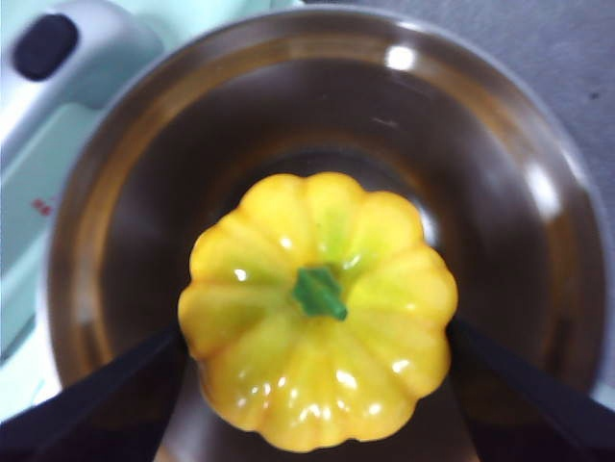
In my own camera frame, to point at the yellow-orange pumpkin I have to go up.
